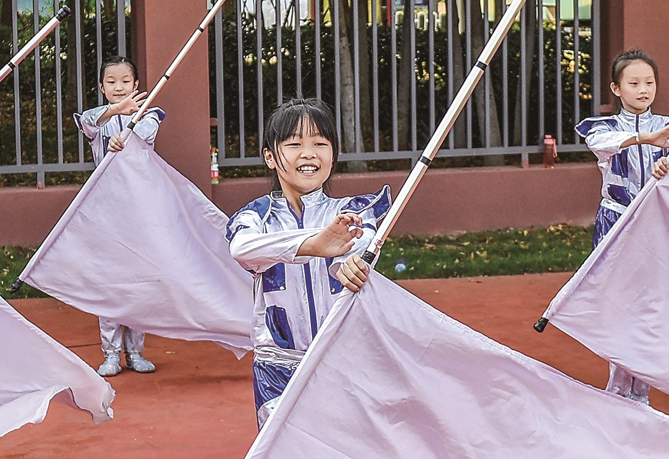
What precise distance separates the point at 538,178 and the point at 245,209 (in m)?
8.30

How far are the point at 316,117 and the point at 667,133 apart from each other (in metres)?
2.55

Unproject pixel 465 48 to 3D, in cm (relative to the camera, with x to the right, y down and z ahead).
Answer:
(109, -151, 1263)

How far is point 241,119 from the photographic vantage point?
11.5 metres

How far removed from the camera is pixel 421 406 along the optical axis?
12.2 ft

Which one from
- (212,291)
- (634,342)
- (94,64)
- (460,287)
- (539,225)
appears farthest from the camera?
(94,64)

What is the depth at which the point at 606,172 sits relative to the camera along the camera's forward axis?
646 centimetres

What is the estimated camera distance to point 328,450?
362 centimetres

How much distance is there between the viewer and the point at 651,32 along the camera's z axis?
40.2ft

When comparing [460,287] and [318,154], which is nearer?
[318,154]

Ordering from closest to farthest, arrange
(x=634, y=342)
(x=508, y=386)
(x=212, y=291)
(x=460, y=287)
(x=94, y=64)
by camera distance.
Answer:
(x=508, y=386), (x=634, y=342), (x=212, y=291), (x=460, y=287), (x=94, y=64)

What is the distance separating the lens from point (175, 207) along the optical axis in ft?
24.8

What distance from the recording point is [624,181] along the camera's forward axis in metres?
6.35

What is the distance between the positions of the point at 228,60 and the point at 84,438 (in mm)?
8002

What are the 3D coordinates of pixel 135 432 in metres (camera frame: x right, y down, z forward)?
(-0.86, 0.87, 6.45)

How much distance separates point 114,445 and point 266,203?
2.57 meters

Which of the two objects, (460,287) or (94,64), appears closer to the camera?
(460,287)

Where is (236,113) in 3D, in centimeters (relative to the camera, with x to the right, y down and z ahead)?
(-95, -113, 1473)

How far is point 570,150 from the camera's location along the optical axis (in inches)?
484

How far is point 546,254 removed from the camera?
10947 mm

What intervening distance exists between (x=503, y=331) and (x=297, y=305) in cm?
458

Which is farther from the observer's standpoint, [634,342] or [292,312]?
[634,342]

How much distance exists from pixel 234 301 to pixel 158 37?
4368 millimetres
